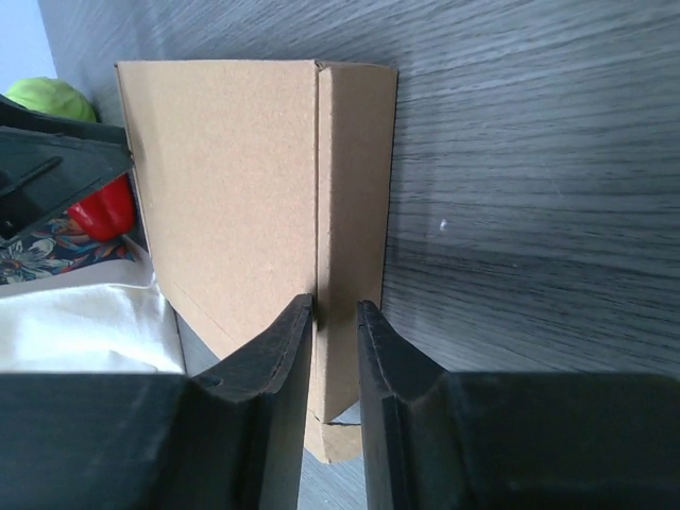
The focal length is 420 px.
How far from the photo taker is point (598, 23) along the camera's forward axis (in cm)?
8.9

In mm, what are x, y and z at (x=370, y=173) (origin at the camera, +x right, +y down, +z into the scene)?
(9, -26, 137)

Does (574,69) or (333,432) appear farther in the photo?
(333,432)

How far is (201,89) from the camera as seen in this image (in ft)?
0.566

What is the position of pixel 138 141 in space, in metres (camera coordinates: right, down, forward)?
(-0.128, -0.071, 0.261)

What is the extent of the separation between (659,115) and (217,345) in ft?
0.738

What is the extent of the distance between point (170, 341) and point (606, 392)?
0.447 meters

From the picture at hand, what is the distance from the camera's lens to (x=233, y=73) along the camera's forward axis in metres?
0.150

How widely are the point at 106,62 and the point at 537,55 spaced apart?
431mm

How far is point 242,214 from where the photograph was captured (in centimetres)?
17.2

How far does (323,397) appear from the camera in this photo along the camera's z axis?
15.7cm

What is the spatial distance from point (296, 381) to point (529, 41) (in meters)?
0.099

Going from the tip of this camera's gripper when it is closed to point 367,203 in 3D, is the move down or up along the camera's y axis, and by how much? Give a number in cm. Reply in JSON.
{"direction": "up", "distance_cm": 3.5}

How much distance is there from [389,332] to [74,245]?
0.461 metres

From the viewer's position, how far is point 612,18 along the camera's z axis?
0.286 ft

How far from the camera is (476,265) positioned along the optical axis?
0.422ft

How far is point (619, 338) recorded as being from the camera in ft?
0.331

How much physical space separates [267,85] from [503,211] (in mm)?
84

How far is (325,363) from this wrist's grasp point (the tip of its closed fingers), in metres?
0.022

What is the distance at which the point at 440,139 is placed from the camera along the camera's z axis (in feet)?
0.419

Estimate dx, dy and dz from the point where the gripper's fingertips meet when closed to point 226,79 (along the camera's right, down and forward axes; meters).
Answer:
(-0.040, -0.083, 0.005)

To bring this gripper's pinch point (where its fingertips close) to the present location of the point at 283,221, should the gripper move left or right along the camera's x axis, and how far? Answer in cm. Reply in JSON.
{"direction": "left", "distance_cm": 1.8}

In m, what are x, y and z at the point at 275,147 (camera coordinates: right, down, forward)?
(-0.022, -0.036, 0.140)

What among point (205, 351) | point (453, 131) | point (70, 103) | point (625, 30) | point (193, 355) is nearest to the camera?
point (625, 30)

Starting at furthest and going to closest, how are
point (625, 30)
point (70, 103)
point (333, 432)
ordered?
point (70, 103)
point (333, 432)
point (625, 30)

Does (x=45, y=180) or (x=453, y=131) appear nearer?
(x=453, y=131)

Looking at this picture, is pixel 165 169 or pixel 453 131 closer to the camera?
pixel 453 131
